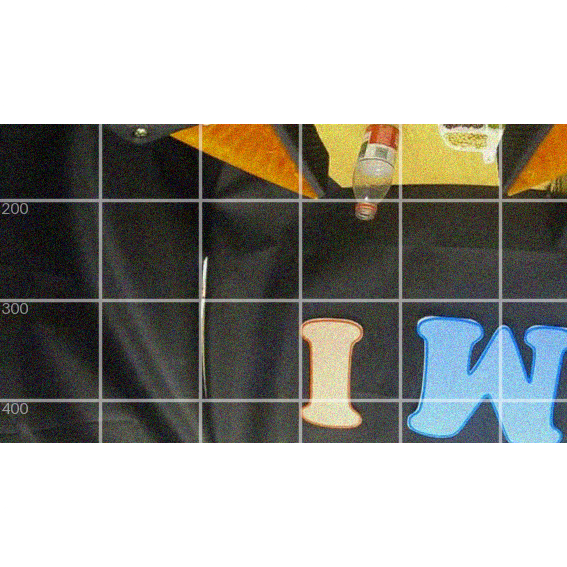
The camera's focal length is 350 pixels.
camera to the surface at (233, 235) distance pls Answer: Somewhere near 97.4 cm.
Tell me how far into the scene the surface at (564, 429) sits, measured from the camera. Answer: That's 45.3 cm.
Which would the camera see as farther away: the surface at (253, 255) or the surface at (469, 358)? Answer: It would be the surface at (253, 255).
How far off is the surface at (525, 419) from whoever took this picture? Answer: Looks like 50.6 cm.
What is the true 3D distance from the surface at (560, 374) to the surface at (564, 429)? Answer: Approximately 13.9 cm.
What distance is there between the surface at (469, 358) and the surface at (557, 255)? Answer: Around 30.8 cm, point to point.
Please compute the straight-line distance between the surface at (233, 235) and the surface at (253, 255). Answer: 9.9 cm or so.
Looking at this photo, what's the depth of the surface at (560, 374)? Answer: Depth: 48.0 cm.
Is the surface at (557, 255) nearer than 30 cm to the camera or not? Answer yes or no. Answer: no
